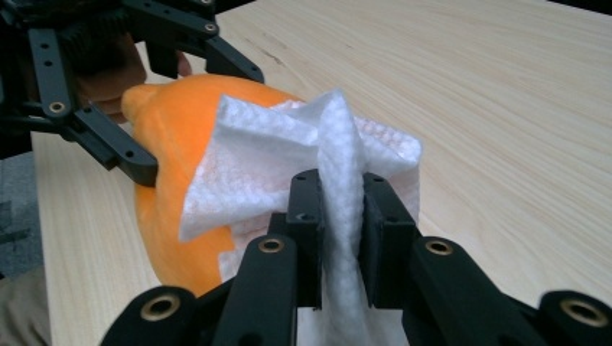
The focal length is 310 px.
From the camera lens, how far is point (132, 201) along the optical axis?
0.245 meters

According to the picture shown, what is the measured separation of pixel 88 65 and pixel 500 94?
321 mm

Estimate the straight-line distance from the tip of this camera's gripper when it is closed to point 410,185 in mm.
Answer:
35

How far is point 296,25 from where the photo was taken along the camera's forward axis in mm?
428

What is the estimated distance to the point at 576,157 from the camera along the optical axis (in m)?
0.229

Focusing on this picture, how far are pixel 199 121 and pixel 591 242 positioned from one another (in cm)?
23.0

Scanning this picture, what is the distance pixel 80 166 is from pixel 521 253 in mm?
347

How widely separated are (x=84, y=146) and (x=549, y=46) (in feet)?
1.385

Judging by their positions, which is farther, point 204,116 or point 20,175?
point 20,175

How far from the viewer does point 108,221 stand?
23.4 cm

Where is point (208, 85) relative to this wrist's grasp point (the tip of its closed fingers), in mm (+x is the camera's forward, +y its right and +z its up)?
(26, -52, 45)

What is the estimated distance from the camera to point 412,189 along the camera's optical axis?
0.415ft

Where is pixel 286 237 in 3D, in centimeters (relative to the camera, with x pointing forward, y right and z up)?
(7.0, -0.4, -1.4)

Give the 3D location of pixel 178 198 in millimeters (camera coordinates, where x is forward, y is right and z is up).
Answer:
(108, -44, -9)

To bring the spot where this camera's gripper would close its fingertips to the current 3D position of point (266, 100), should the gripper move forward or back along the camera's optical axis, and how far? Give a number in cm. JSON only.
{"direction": "forward", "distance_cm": 3.0}

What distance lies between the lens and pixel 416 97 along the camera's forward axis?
0.971 feet

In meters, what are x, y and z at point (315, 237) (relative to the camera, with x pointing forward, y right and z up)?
(0.072, 0.002, -0.015)

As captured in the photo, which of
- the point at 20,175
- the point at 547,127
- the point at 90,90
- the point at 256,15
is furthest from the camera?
the point at 20,175

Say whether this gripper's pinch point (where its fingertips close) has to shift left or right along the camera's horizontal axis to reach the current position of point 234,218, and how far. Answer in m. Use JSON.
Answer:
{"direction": "left", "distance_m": 0.031}

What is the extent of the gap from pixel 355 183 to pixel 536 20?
425 millimetres

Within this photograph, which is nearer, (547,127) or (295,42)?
(547,127)

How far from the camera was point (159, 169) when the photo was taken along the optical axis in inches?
5.24

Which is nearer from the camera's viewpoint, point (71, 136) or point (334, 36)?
point (71, 136)

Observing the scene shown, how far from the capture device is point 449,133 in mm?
260

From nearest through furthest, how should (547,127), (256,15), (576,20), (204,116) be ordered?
(204,116) → (547,127) → (576,20) → (256,15)

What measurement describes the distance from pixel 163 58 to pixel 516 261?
0.797ft

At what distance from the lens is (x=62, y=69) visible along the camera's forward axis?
13.8 cm
